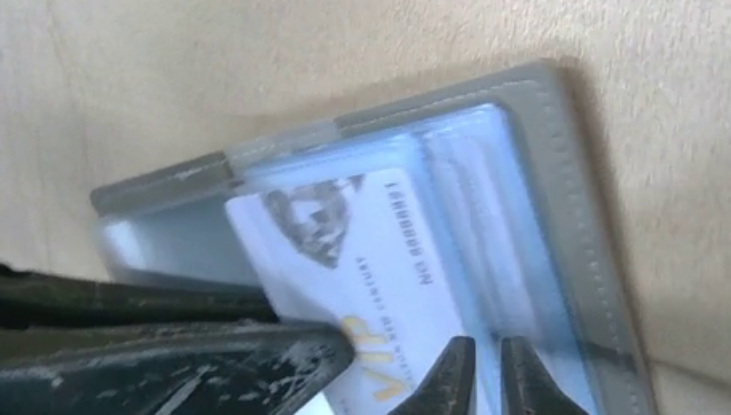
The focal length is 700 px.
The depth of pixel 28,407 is 16 cm.
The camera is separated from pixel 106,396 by 16 cm.
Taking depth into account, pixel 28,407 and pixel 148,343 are 3 cm apart.
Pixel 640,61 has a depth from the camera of 12 cm.
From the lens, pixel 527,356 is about 12 cm away.
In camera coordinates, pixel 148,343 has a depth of 16 cm.
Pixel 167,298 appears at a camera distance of 18 cm.
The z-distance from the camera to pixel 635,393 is 14 cm.
